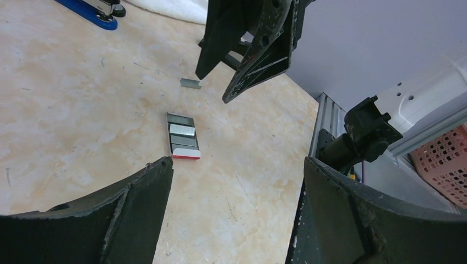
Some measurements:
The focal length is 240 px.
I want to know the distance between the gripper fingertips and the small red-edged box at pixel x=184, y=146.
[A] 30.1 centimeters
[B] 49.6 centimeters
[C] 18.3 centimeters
C
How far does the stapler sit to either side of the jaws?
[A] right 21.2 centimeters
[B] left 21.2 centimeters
B
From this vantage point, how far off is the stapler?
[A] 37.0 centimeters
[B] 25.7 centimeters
A
